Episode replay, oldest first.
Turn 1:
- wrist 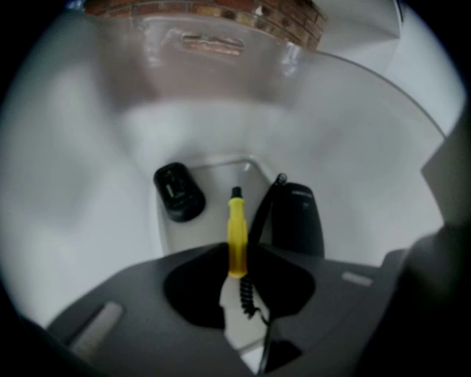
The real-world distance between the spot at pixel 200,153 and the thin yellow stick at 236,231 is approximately 0.162 metres.
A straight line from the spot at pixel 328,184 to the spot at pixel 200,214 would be 0.194 metres long.
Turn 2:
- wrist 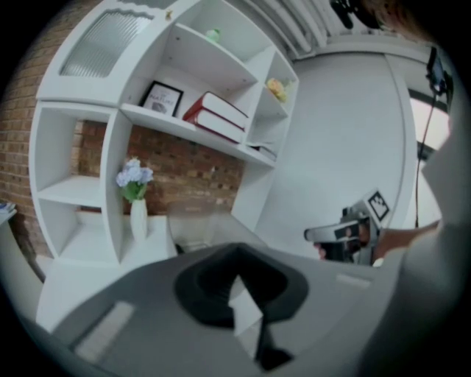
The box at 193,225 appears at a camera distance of 0.505 metres.
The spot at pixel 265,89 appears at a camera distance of 0.389 metres.
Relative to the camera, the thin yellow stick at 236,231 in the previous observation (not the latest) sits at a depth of 0.109 metres.
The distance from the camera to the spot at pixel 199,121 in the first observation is 0.153 metres.
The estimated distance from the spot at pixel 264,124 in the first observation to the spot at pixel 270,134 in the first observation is 0.020 metres.
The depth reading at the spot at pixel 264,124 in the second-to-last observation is 0.196 metres.
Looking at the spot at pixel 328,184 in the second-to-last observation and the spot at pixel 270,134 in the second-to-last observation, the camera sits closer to the spot at pixel 328,184 in the second-to-last observation.
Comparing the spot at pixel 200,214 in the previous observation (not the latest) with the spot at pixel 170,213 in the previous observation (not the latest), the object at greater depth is the spot at pixel 200,214 in the previous observation (not the latest).
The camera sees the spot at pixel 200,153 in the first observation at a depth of 0.202 metres.
